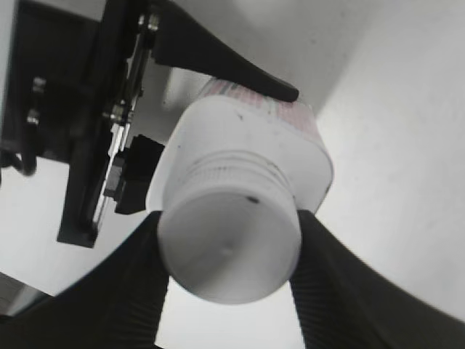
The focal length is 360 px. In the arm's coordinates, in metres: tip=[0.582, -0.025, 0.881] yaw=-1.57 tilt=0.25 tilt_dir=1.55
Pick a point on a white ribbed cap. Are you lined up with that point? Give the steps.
White ribbed cap: at (229, 244)
Where the gripper would land: (230, 235)
Gap right in the picture ≈ 0.006 m
Gap up in the picture ≈ 0.015 m, after correcting for the viewing angle (in raw pixels, the point is below the landing spot)
Picture right, in the arm's axes = (cos(yaw), sin(yaw)) = (cos(-1.57), sin(-1.57)) = (0.001, -1.000)
Picture up, in the arm's axes = (-sin(yaw), cos(yaw)) = (1.000, 0.001)
Move = gap right × picture right + gap up × picture up = 0.006 × (0.001, -1.000) + 0.015 × (1.000, 0.001) = (0.015, -0.006) m
New position = tip + move = (0.582, -0.025) + (0.015, -0.006) = (0.597, -0.031) m
Distance to move = √(0.015² + (-0.006)²) = 0.016 m
Lined up (within 0.02 m)? 0.016 < 0.02, so yes
